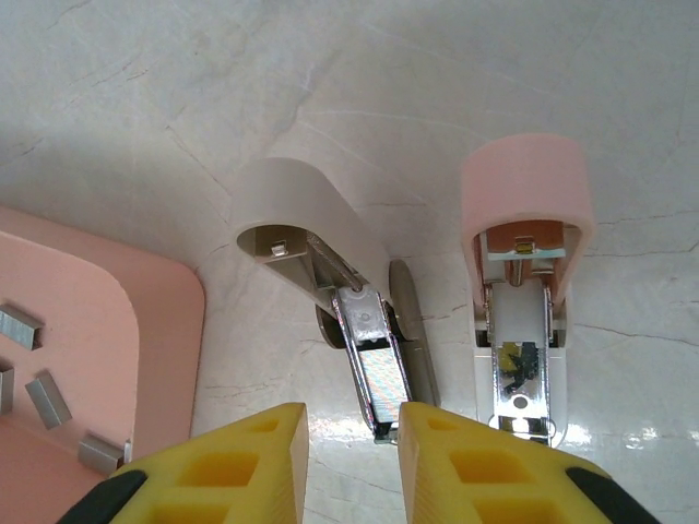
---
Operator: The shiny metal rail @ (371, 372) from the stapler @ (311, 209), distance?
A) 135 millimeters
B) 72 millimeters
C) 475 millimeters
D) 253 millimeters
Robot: B) 72 millimeters
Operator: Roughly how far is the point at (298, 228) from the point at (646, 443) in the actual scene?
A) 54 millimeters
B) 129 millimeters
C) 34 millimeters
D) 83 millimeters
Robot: B) 129 millimeters
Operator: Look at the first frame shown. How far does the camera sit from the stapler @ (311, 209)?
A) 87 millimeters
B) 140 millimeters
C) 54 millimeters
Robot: A) 87 millimeters
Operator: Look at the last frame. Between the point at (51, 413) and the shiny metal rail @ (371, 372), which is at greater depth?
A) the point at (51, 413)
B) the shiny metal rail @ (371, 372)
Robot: A) the point at (51, 413)
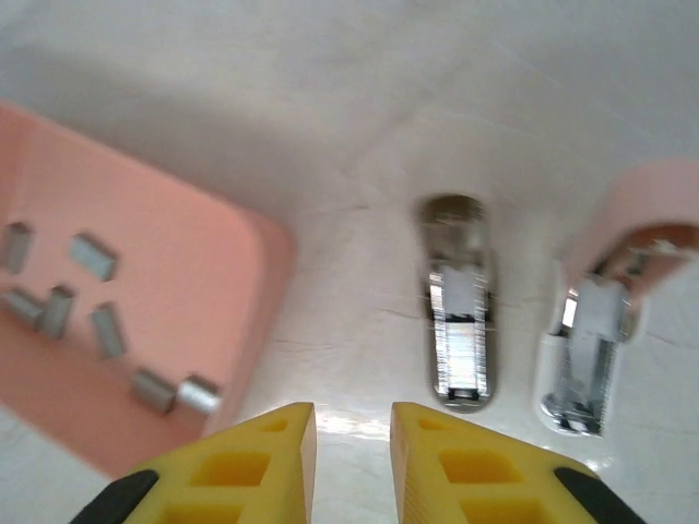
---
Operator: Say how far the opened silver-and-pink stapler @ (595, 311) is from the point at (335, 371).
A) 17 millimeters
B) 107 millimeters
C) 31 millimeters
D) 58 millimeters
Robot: B) 107 millimeters
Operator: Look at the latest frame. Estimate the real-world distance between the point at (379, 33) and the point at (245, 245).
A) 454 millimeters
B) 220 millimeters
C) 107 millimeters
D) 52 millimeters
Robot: C) 107 millimeters
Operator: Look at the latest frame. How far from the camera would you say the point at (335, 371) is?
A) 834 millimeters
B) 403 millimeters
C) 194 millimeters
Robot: C) 194 millimeters
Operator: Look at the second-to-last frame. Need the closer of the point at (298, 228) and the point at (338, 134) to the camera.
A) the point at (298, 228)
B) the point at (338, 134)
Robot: A) the point at (298, 228)
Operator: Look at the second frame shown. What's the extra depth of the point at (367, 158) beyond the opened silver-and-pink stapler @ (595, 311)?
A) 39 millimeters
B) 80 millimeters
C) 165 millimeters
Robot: A) 39 millimeters
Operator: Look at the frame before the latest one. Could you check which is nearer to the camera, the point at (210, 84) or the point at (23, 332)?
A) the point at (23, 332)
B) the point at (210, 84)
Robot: B) the point at (210, 84)
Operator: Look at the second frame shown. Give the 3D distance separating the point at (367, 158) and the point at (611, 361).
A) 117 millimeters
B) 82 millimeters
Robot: A) 117 millimeters
